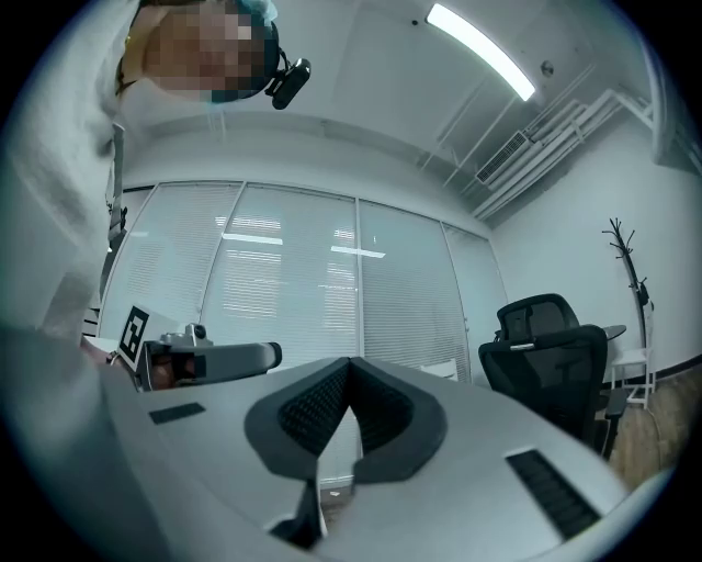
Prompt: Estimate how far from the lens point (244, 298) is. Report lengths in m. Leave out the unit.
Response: 0.99

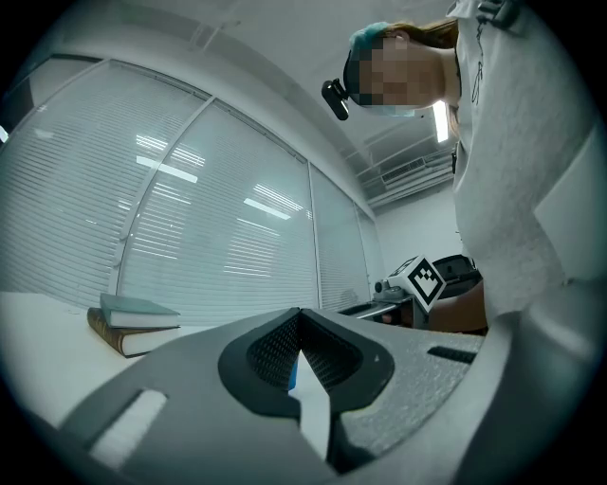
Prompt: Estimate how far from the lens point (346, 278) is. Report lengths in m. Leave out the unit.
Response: 1.36

